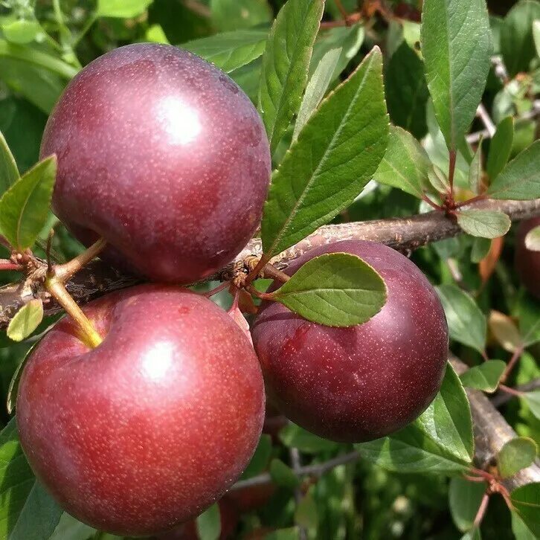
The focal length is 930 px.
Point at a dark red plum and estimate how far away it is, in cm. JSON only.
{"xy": [141, 410], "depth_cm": 15.4}
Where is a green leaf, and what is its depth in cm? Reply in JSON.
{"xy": [328, 159], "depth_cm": 17.3}
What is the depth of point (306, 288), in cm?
17.6
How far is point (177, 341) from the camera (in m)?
0.16
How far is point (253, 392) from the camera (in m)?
0.17
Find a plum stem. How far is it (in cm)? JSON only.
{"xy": [73, 311], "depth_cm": 16.1}
